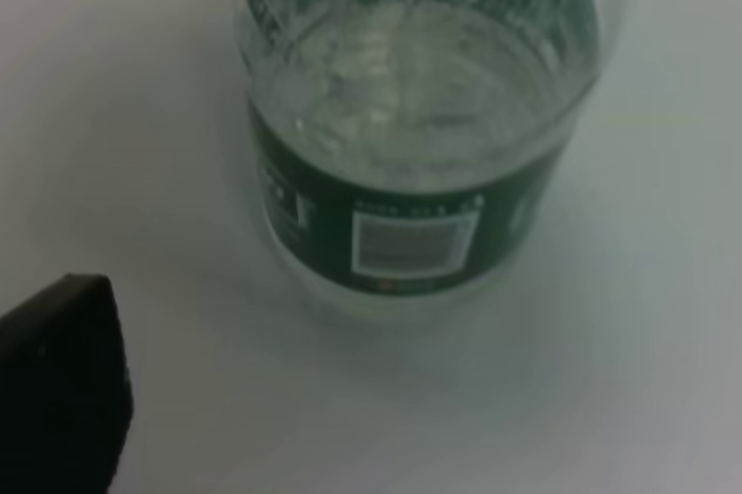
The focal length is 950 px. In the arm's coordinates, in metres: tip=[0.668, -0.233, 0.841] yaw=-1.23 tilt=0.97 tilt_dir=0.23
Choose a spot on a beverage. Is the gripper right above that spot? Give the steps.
Beverage: pixel (414, 92)
Going straight down, the gripper lands: below the image
Offset right in the image: about -0.014 m
Offset up in the image: about 0.078 m
Image right, in the arm's axes = (cos(yaw), sin(yaw)) = (cos(-1.23), sin(-1.23)) = (0.334, -0.942)
Image up, in the arm's axes = (-sin(yaw), cos(yaw)) = (0.942, 0.334)
Move = offset right * image right + offset up * image up = -0.014 * (0.334, -0.942) + 0.078 * (0.942, 0.334) = (0.069, 0.039) m
Goal = tip + move = (0.668, -0.233) + (0.069, 0.039) = (0.737, -0.194) m
Length of the move = sqrt(0.069^2 + 0.039^2) = 0.079 m
Lined up (within 0.02 m)? 0.079 >= 0.02, so no
